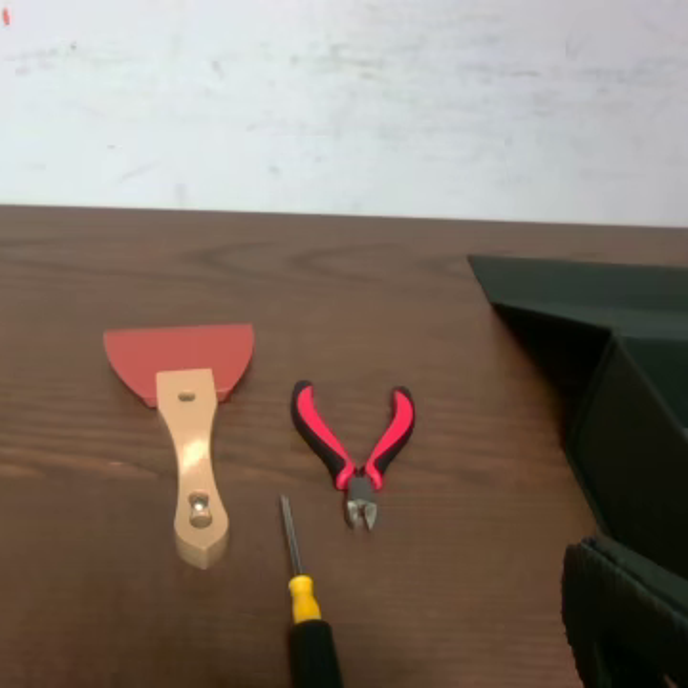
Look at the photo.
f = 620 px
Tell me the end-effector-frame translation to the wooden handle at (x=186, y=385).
4.6 cm left, 11.0 cm down and 24.8 cm forward
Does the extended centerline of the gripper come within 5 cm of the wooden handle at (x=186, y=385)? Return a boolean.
false
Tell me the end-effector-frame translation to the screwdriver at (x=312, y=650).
1.9 cm right, 13.9 cm down and 9.2 cm forward
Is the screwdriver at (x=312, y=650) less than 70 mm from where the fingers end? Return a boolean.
false
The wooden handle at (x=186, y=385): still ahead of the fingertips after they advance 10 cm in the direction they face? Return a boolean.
true
